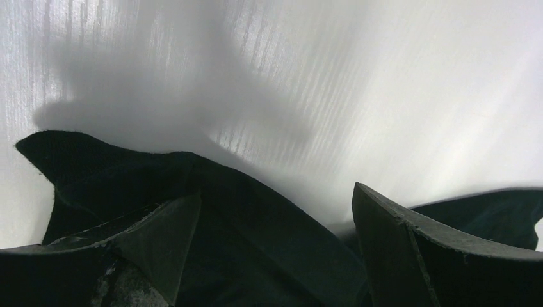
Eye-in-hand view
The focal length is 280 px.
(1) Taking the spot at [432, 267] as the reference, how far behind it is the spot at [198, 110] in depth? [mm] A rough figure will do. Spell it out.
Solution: fifty-nine millimetres
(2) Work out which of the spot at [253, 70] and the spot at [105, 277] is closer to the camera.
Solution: the spot at [105, 277]
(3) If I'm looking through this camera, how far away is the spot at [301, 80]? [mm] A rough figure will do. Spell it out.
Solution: one hundred forty-six millimetres
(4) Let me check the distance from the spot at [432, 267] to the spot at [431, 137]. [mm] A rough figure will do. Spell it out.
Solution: one hundred seventy-two millimetres
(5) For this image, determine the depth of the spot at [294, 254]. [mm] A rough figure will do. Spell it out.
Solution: two hundred two millimetres
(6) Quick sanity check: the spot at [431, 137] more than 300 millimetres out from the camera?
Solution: no
